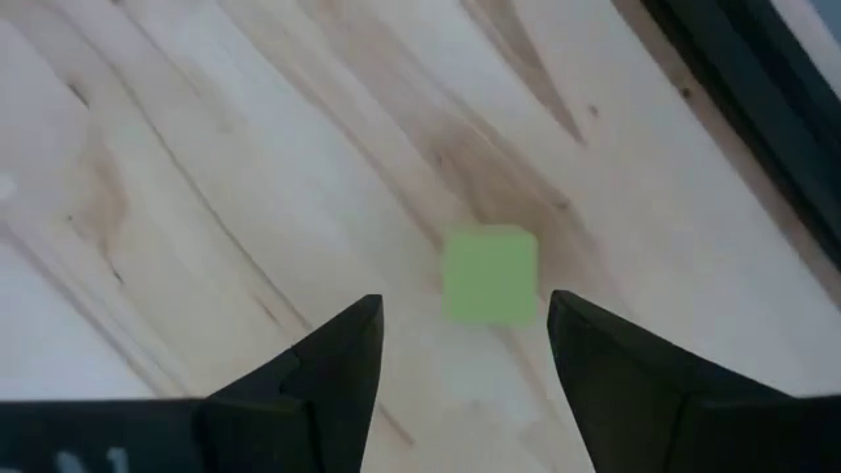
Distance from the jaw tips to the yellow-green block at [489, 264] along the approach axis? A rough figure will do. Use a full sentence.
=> Ignoring sideways offset, the yellow-green block at [489, 264] is ahead of the fingertips along the approach axis by 3 cm.
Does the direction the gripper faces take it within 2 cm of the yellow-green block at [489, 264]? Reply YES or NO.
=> YES.
